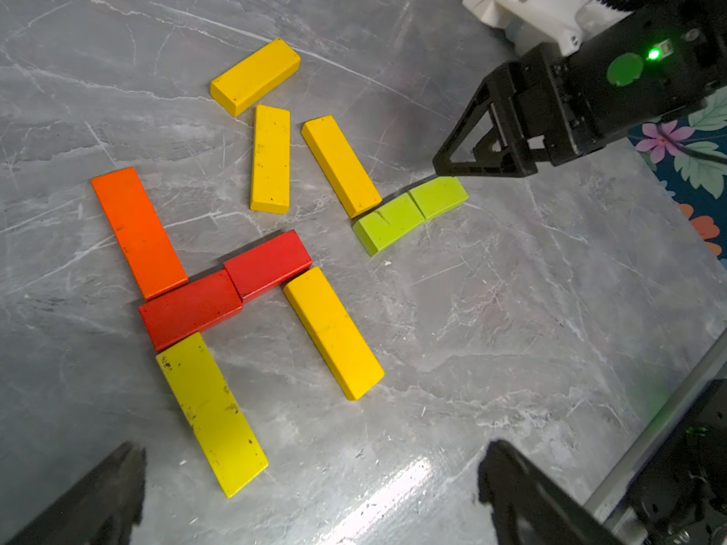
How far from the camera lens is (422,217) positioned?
322 mm

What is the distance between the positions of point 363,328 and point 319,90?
225 mm

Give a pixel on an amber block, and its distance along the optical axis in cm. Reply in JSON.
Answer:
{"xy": [333, 332], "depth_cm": 25.3}

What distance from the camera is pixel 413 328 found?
11.73 inches

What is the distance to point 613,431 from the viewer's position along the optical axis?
1.149 ft

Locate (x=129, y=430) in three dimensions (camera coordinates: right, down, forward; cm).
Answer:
(-14.0, 8.9, 19.6)

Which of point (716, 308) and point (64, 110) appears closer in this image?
point (64, 110)

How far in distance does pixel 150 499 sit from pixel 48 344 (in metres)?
0.11

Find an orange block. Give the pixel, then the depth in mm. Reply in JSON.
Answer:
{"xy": [138, 232], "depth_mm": 218}

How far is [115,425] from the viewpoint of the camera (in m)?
0.19

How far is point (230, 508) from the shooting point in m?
0.21

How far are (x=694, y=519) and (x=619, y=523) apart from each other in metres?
0.06

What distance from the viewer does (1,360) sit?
179 millimetres

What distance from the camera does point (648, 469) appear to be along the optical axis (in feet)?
1.12

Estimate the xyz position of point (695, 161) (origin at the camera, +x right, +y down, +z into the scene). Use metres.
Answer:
(0.483, -0.155, 0.573)

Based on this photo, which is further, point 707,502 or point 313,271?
point 707,502

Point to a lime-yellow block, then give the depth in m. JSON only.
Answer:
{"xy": [212, 413], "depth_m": 0.206}

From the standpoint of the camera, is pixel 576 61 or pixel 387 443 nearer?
pixel 576 61

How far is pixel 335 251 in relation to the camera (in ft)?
0.95

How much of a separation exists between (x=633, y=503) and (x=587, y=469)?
4.4cm
